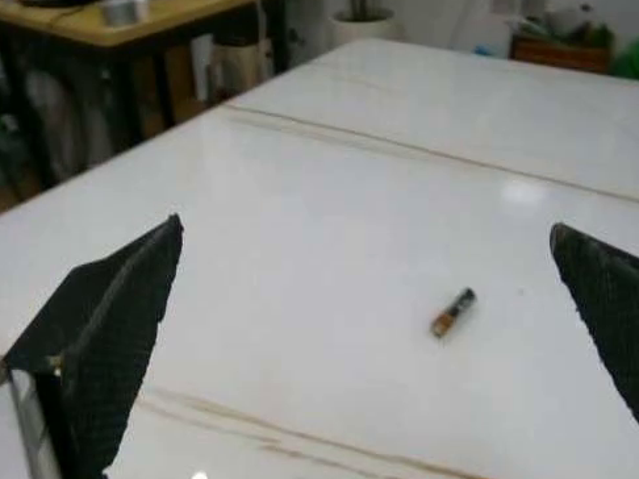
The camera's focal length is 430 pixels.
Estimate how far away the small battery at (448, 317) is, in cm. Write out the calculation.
Actual size ≈ 4.3 cm
Edge pixels: (432, 334), (474, 292)
Size in the image = sqrt((474 - 432)^2 + (334 - 292)^2) = 59 px
Depth = focal length * actual size / size in the image = 430 * 4.3 / 59 = 31.3 cm
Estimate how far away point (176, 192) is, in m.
0.449
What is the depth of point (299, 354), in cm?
28.0
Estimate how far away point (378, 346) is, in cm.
28.1
